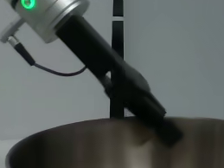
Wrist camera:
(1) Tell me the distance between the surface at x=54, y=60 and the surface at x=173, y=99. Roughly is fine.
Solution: 22 centimetres
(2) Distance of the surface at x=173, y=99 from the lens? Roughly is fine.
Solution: 89 centimetres
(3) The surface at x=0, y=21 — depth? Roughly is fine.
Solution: 85 centimetres
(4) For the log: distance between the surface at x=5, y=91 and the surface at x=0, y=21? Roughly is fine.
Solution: 12 centimetres
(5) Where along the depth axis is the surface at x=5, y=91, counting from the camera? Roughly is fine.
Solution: 87 centimetres
